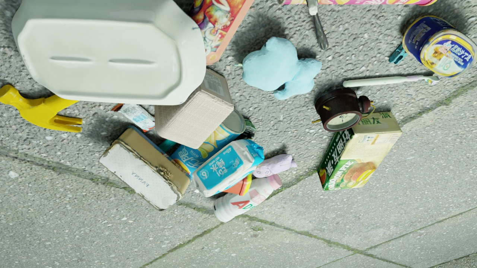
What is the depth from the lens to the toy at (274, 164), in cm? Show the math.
Edge pixels: (252, 173), (292, 158)
Actual size across the line of sight: about 10.3 cm
Size in the image = sqrt((292 - 252)^2 + (173 - 158)^2) = 43 px
Focal length: about 340 px
Depth = focal length * actual size / size in the image = 340 * 10.3 / 43 = 81.4 cm
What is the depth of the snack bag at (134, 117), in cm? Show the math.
Edge pixels: (117, 104), (154, 127)
Actual size across the line of sight: about 7.8 cm
Size in the image = sqrt((154 - 117)^2 + (127 - 104)^2) = 44 px
Depth = focal length * actual size / size in the image = 340 * 7.8 / 44 = 60.3 cm
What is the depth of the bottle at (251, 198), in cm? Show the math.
Edge pixels: (214, 214), (280, 179)
Actual size across the line of sight: about 19.6 cm
Size in the image = sqrt((280 - 214)^2 + (214 - 179)^2) = 75 px
Depth = focal length * actual size / size in the image = 340 * 19.6 / 75 = 88.9 cm
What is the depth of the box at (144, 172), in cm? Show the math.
Edge pixels: (114, 140), (180, 199)
Actual size across the line of sight: about 17.3 cm
Size in the image = sqrt((180 - 114)^2 + (199 - 140)^2) = 89 px
Depth = focal length * actual size / size in the image = 340 * 17.3 / 89 = 66.1 cm
